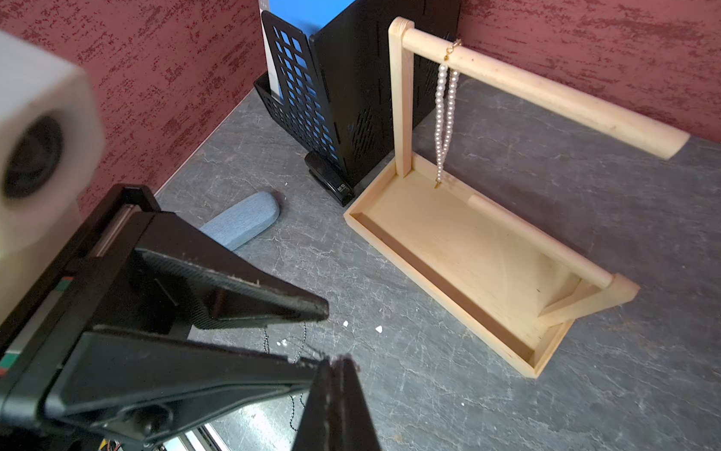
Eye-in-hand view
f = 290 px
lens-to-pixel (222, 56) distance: 61.2 cm.
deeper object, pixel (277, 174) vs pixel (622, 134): Pixel (277, 174).
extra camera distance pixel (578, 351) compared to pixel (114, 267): 28.6 cm.
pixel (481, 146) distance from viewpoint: 50.9 cm.
